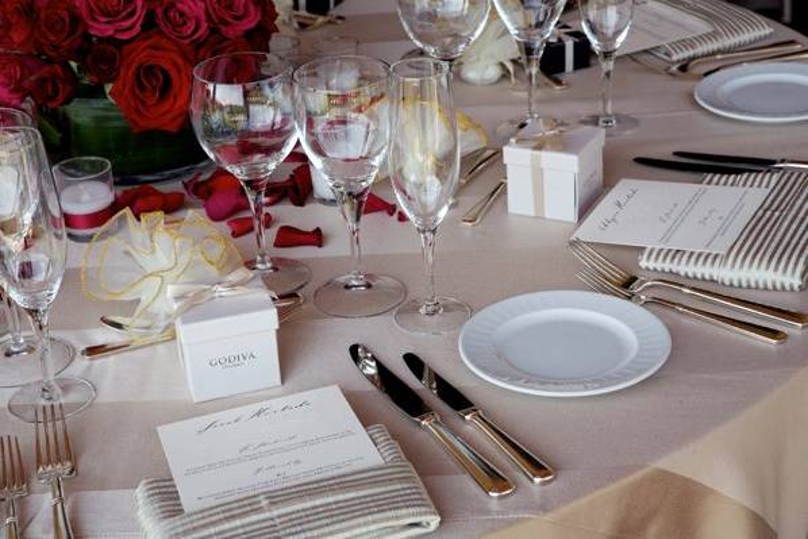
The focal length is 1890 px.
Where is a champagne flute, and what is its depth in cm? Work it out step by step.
Pixel: (426, 177)
Edge pixels: (420, 58), (431, 331)
Span in the image = √((431 - 420)² + (331 - 58)²) = 273 px
Physical span ≈ 21.3 cm
Depth = focal length × physical span / span in the image = 1890 × 21.3 / 273 = 147.5 cm
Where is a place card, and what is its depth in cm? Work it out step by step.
Pixel: (265, 447)
Edge pixels: (170, 464), (362, 428)
Span in the image = √((362 - 170)² + (464 - 428)²) = 195 px
Physical span ≈ 14.3 cm
Depth = focal length × physical span / span in the image = 1890 × 14.3 / 195 = 138.6 cm
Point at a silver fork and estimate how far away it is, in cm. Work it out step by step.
Pixel: (680, 307)
Edge pixels: (577, 274), (783, 339)
Span in the image = √((783 - 577)² + (339 - 274)²) = 216 px
Physical span ≈ 17.2 cm
Depth = focal length × physical span / span in the image = 1890 × 17.2 / 216 = 150.5 cm
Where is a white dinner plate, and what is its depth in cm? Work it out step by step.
Pixel: (565, 345)
Edge pixels: (460, 342), (668, 345)
Span in the image = √((668 - 460)² + (345 - 342)²) = 208 px
Physical span ≈ 16.5 cm
Depth = focal length × physical span / span in the image = 1890 × 16.5 / 208 = 149.9 cm
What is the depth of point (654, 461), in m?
1.360
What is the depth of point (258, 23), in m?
1.812
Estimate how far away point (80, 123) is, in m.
1.858
